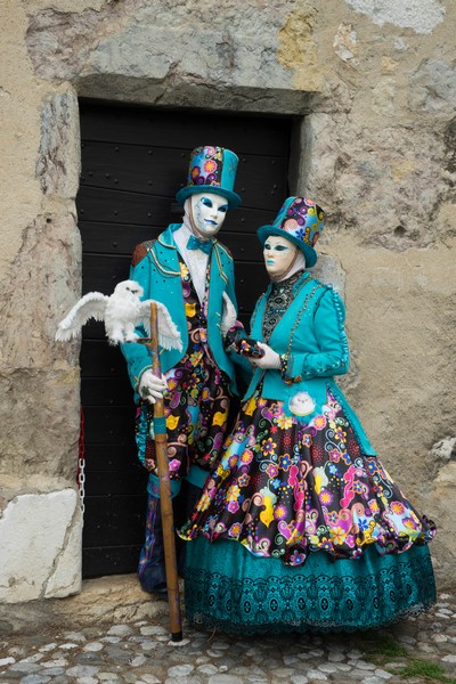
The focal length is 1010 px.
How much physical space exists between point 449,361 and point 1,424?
191cm

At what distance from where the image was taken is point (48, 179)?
3.88 metres

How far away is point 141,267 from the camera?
3953 mm

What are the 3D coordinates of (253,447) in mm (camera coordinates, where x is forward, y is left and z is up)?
(3799, -96, -396)

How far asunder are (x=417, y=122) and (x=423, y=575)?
188cm

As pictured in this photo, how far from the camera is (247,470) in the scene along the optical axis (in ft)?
12.3

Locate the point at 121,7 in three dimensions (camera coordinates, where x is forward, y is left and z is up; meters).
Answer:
(3.92, 0.41, 1.30)

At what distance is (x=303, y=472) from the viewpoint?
368 centimetres

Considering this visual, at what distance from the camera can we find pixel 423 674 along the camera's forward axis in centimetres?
356

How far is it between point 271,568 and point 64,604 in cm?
94

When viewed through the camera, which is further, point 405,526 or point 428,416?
point 428,416

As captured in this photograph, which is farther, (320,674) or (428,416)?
(428,416)

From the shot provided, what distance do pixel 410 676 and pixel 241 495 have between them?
87 centimetres

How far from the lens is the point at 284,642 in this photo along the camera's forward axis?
3.83 m

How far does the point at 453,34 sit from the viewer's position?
429 centimetres

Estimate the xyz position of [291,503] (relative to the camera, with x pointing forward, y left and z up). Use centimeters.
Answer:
(365, -23, -58)

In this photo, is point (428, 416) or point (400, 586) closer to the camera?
point (400, 586)

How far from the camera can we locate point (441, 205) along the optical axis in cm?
437

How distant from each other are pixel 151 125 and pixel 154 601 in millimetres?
1965

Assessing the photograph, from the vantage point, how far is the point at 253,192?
4.39m

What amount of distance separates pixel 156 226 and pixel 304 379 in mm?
947
